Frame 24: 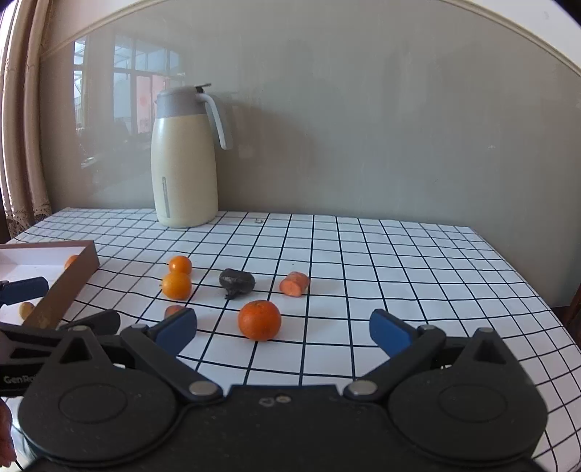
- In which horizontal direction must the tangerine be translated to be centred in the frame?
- right
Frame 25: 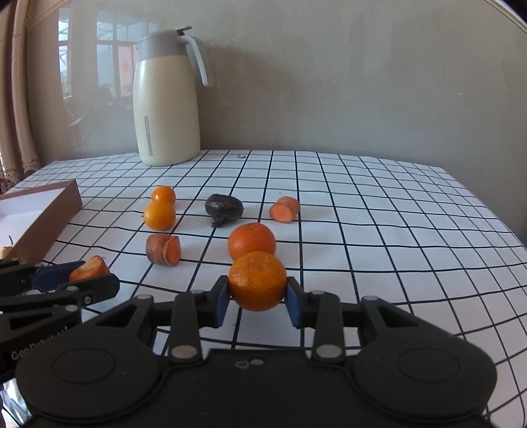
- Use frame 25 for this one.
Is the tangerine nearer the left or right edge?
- left
